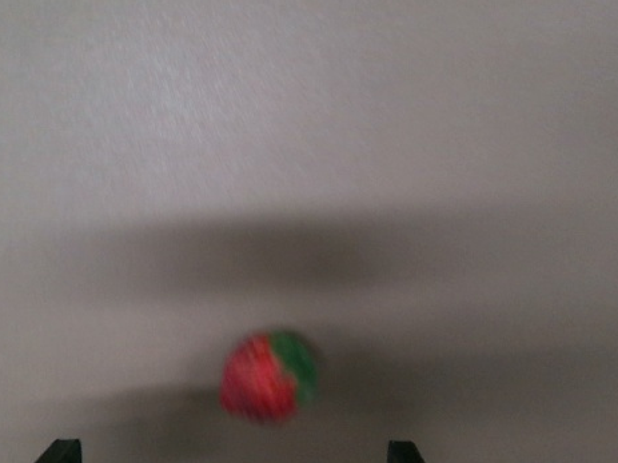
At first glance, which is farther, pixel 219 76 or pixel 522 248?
pixel 522 248

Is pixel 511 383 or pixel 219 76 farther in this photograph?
pixel 511 383

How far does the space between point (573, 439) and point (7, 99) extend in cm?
25.9

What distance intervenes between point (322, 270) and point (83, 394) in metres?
0.105

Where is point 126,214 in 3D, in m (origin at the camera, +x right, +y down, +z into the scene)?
(-0.068, -0.006, 0.188)

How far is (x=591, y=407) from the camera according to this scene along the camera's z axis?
21.9cm

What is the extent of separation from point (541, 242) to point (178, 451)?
6.53 inches

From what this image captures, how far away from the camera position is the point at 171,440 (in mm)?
199

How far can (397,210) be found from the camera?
0.656ft

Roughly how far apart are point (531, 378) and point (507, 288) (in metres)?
0.040

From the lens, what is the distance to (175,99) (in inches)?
7.30

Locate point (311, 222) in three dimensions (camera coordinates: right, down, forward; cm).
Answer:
(0.1, -0.3, 19.7)

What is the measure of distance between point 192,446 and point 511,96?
18.3cm

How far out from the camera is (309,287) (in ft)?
0.653

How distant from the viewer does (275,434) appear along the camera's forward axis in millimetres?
204

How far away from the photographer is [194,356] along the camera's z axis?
0.646 ft

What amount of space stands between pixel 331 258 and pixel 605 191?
109 mm

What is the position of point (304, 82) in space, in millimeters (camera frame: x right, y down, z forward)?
(-2, -54, 191)

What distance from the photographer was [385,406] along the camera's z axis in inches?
8.19

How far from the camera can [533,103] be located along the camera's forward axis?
20.2 cm
